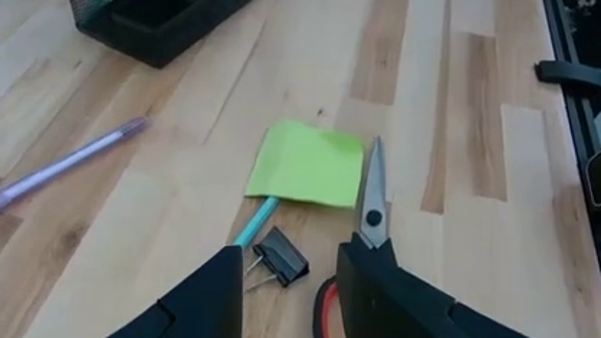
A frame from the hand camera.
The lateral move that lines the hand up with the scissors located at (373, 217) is 0.070m to the right.
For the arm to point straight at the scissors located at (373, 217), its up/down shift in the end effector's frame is 0.070m down.
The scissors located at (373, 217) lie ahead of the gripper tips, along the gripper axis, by 0.187m.
